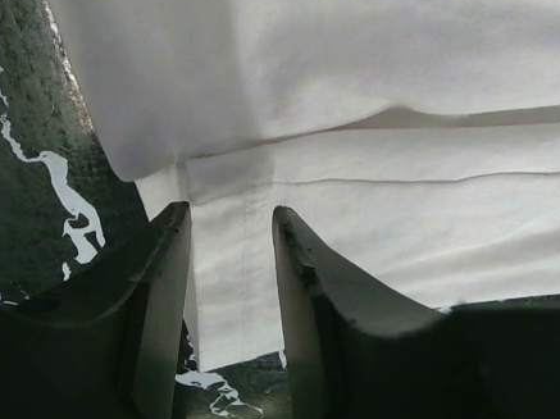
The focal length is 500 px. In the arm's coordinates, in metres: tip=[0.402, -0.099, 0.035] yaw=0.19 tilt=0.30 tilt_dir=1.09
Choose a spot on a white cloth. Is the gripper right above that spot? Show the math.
White cloth: at (382, 36)
Going straight down, the gripper lands at: (222, 183)
Offset right in the picture: about 0.044 m
Offset up in the picture: about 0.049 m
Picture right, in the arm's axes = (cos(yaw), sin(yaw)) = (cos(0.19), sin(0.19)) = (0.982, 0.189)
Picture up, in the arm's axes = (-sin(yaw), cos(yaw)) = (-0.189, 0.982)
Move = offset right * picture right + offset up * picture up = 0.044 * (0.982, 0.189) + 0.049 * (-0.189, 0.982) = (0.034, 0.056) m
New position = tip + move = (0.402, -0.099) + (0.034, 0.056) = (0.436, -0.043) m
Length of the move = sqrt(0.034^2 + 0.056^2) = 0.066 m
Lined up (within 0.02 m)? 0.066 >= 0.02, so no
